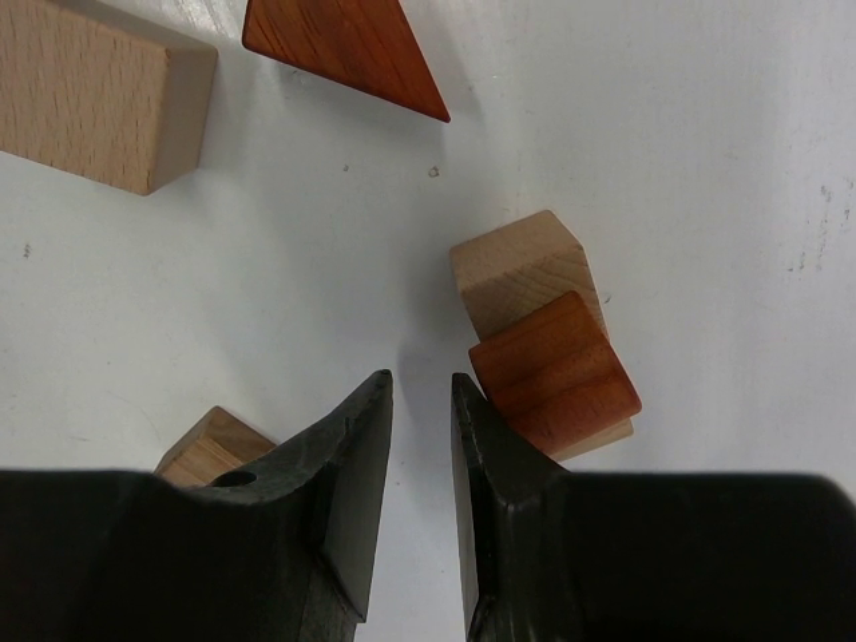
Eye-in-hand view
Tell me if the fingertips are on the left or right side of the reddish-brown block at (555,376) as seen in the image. left
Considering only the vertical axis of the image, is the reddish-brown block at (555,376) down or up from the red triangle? down
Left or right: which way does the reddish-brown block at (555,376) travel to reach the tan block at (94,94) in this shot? left
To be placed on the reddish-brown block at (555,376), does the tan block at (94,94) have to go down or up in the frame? down
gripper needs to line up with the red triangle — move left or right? left
